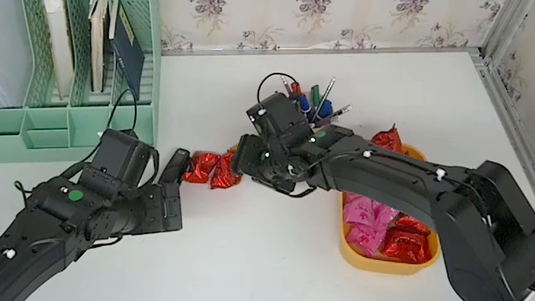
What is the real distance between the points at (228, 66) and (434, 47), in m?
0.506
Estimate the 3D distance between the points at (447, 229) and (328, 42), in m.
0.810
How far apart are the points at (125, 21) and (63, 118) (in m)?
0.245
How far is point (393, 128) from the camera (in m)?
0.976
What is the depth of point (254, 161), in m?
0.856
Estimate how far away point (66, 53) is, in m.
1.033
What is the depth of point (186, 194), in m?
0.996
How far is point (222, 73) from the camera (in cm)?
125.4
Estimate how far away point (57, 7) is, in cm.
94.9
